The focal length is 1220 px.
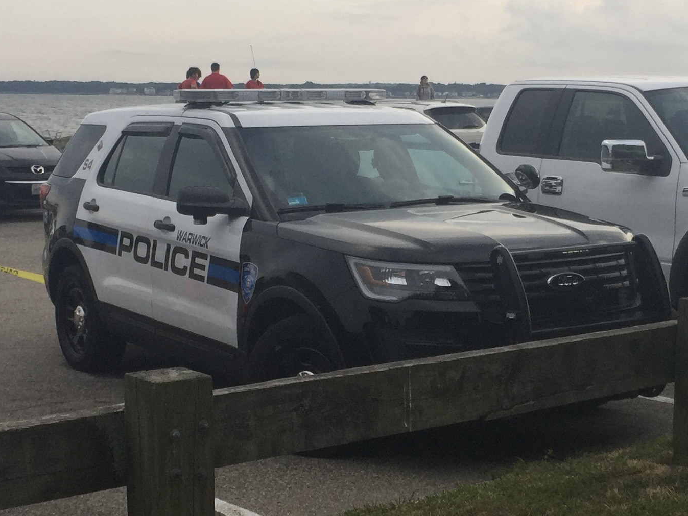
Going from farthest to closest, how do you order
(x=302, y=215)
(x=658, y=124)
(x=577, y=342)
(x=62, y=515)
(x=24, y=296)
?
(x=24, y=296) → (x=658, y=124) → (x=302, y=215) → (x=62, y=515) → (x=577, y=342)

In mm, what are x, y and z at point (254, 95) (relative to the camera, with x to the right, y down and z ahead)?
(-551, -1000, 7503)

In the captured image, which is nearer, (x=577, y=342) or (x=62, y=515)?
(x=577, y=342)

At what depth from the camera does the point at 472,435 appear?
6333 millimetres

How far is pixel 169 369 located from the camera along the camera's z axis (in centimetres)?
323

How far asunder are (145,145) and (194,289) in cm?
131

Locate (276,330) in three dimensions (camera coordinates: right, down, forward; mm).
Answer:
(-325, 349, 5890)

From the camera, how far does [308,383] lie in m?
3.61

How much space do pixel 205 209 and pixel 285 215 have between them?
43 cm

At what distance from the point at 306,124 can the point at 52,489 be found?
161 inches

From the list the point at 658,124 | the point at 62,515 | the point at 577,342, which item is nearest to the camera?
the point at 577,342

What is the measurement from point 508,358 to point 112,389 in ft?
13.4

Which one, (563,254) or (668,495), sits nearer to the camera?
(668,495)

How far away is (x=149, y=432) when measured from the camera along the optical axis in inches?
124

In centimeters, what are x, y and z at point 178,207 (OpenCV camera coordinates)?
(-86, -26, 634)

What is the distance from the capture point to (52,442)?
120 inches

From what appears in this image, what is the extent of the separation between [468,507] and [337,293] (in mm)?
1345

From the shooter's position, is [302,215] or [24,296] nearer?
[302,215]

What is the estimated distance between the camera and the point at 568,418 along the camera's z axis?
6.76 m

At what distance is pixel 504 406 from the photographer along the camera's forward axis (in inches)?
166

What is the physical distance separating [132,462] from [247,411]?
393 millimetres

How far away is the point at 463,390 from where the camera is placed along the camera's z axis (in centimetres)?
407

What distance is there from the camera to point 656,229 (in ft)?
27.7
